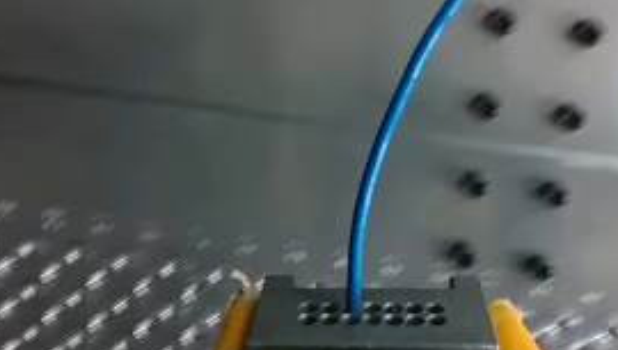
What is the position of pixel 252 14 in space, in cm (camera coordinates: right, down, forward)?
(-2.0, -5.8, 25.8)

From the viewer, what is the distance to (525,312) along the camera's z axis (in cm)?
26.9

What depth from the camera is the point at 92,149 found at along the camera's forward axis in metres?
0.28

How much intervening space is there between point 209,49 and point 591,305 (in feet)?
0.58

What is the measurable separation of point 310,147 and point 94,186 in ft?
0.29

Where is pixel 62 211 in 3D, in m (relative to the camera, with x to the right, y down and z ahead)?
(-0.100, 0.015, 0.291)

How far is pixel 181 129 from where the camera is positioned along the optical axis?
274 millimetres

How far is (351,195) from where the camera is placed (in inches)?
10.59

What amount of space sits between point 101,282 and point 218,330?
0.174 feet

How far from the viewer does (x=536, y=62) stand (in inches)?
9.66

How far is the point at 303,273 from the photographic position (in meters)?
0.28

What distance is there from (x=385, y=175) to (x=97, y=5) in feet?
0.41

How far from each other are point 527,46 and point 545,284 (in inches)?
3.65

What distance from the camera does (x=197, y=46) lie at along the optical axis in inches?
10.42

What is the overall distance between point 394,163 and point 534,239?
6.2 centimetres

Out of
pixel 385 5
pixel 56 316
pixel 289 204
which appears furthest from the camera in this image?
pixel 56 316

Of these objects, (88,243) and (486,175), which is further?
(88,243)

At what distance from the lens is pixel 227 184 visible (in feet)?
0.91

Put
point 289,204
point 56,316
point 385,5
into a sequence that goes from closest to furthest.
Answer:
1. point 385,5
2. point 289,204
3. point 56,316

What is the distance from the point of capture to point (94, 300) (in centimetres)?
29.9

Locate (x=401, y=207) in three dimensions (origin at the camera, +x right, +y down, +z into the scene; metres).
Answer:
(0.036, 0.012, 0.267)

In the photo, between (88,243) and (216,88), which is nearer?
(216,88)
